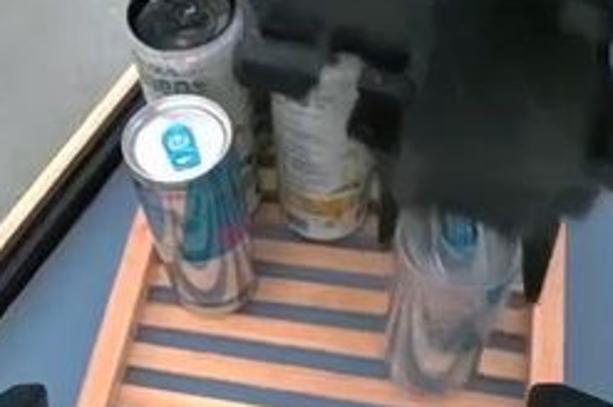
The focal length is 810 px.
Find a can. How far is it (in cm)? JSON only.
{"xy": [182, 160], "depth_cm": 37.3}
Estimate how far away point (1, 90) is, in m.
1.800
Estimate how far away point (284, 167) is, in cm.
44.3
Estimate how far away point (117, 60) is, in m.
1.793
